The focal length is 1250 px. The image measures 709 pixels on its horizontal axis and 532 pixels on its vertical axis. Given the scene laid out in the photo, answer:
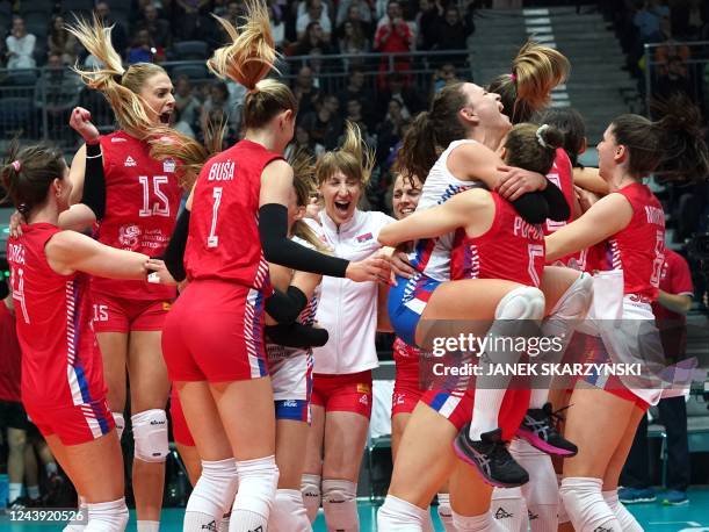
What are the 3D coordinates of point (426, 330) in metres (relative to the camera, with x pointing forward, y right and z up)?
(5.20, 0.30, -0.27)

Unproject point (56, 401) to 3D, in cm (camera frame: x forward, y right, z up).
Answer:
(541, -129, -58)

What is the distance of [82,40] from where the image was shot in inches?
257

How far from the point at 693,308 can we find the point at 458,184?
25.5ft

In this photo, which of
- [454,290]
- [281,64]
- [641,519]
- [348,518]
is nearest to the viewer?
[454,290]

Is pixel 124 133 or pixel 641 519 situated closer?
pixel 124 133

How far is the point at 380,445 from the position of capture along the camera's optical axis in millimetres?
9773

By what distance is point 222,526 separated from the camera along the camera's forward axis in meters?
5.70

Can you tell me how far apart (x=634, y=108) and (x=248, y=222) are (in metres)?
10.7

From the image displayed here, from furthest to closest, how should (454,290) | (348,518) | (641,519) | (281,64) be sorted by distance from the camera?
(281,64)
(641,519)
(348,518)
(454,290)

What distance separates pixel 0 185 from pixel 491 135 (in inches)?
91.3

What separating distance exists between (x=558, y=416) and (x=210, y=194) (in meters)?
1.85

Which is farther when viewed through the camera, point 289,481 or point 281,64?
point 281,64

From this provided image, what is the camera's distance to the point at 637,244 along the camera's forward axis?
19.3 ft

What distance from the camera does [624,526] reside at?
5.80 meters

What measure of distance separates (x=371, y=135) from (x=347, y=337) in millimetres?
7640

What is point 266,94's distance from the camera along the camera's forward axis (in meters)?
5.22

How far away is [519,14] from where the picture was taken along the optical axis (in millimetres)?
16655

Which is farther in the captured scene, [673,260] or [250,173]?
[673,260]

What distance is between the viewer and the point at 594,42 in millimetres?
16170

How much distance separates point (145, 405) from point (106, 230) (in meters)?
0.95

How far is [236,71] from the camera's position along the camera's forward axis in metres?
5.33

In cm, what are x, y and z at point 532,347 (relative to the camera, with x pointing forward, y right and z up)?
(516, 73, -34)
